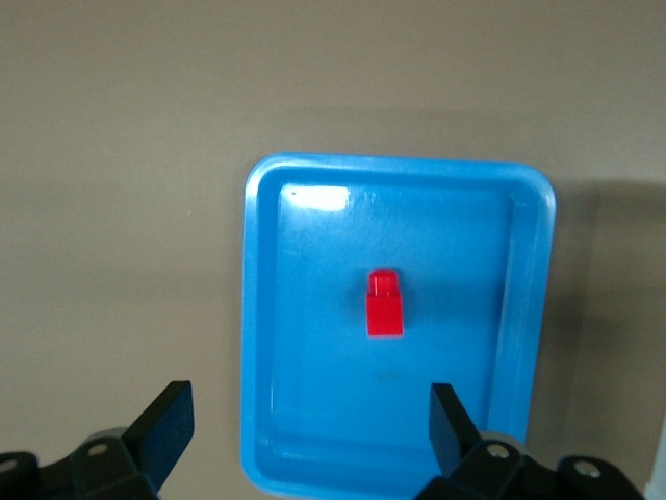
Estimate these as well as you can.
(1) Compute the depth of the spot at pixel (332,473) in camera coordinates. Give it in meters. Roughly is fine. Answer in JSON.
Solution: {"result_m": 0.41}
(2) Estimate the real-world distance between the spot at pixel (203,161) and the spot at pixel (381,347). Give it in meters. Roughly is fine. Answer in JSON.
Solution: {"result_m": 0.25}
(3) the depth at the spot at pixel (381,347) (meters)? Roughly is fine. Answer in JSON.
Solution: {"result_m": 0.39}
